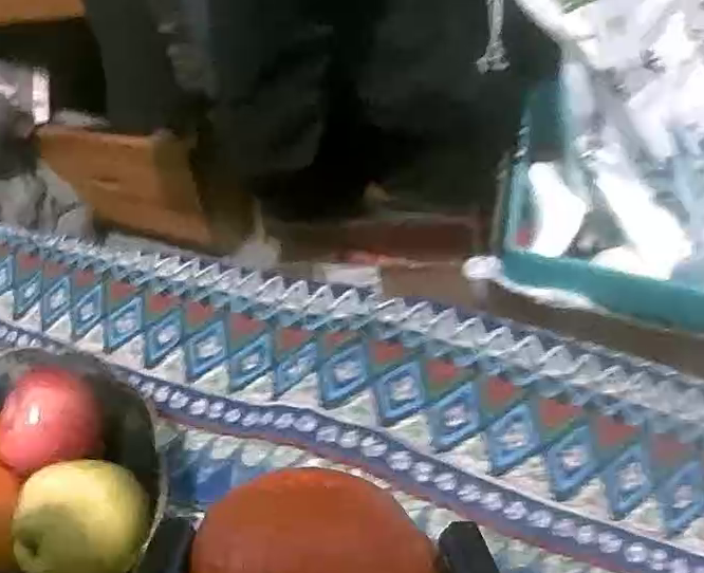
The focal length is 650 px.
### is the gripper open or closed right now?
open, with its tips wide apart

### What is the distance between the camera and the spot seen at (660, 538), in mm?
Around 316 mm.

### I'd like to know the distance between the point at (439, 289) and the spot seen at (660, 538). Use mm.
They're about 452 mm apart.

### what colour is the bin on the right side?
it's teal.

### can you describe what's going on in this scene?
a patterned fabric with blue diamonds and zigzags stretches across the view, with a bowl of fruit at the lower left and a rounded reddish-orange object at the bottom between two dark gripper tips. behind it there's some dark fabric, an open wooden drawer or box, and a teal container full of whitish clothes or cloth. the background is cluttered and a bit blurry.

